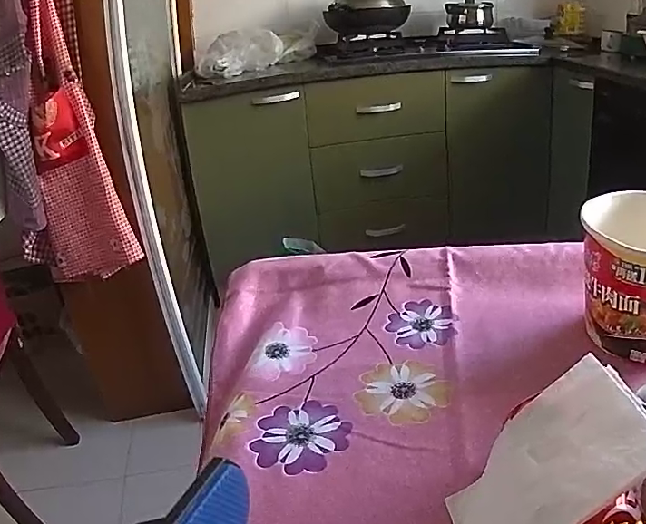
Query: Who's closer to the camera, pixel (610, 333) or pixel (239, 188)?
Result: Pixel (610, 333), by the look of it.
Query: Is pixel (518, 24) more distant from the camera than 3 m?
Result: No
Query: From where this photo was taken, how far away is pixel (159, 49)? [metres] A rough figure will do.
Result: I'd say 1.6 m.
Query: In this image, which is closer: pixel (111, 464) or pixel (308, 473)?
Result: Pixel (308, 473) is in front.
Query: the camera and pixel (450, 215) less than 1 m apart?
Result: No
Query: How far is pixel (111, 464) to pixel (308, 473)? [metres] A rough figure will do.
Result: Approximately 1.3 m.
